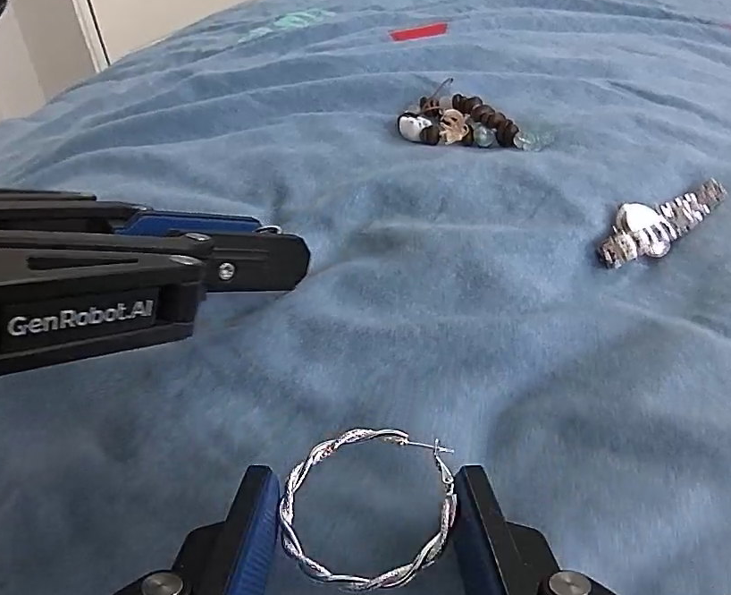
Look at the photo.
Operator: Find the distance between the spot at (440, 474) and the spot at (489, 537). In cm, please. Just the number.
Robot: 4.5
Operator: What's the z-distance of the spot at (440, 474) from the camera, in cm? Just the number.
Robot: 13.1
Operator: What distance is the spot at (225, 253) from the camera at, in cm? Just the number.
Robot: 15.4
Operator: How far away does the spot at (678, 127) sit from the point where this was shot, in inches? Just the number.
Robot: 9.3
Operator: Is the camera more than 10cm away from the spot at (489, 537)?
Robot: No.
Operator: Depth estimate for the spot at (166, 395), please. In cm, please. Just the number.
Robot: 16.9
